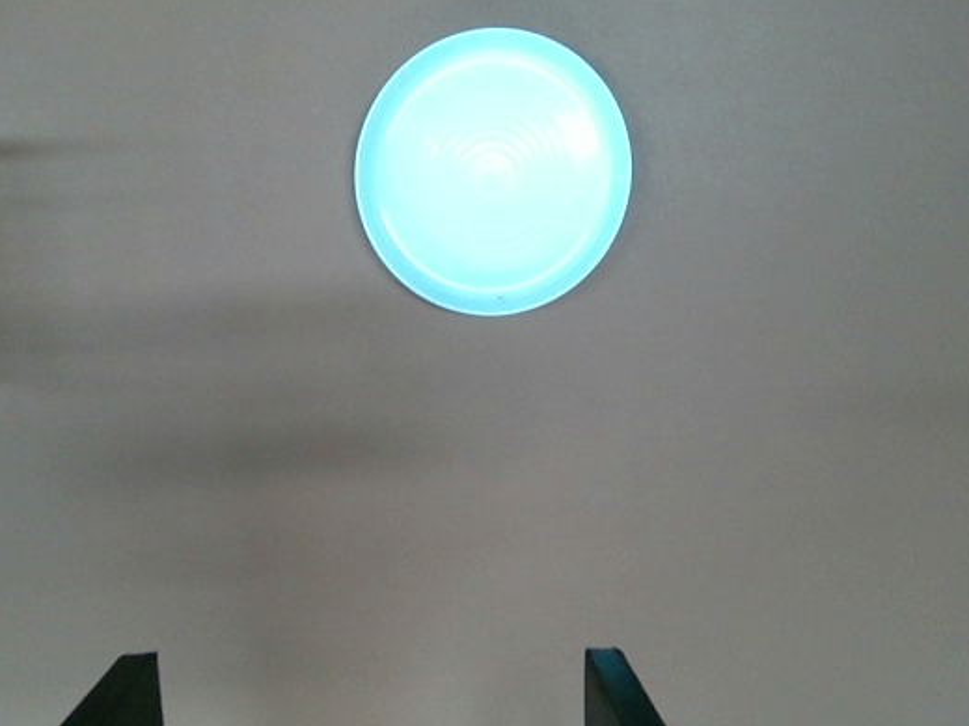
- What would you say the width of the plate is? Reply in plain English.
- Best guess: 7.4 inches.
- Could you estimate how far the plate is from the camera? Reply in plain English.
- Approximately 19.4 inches.
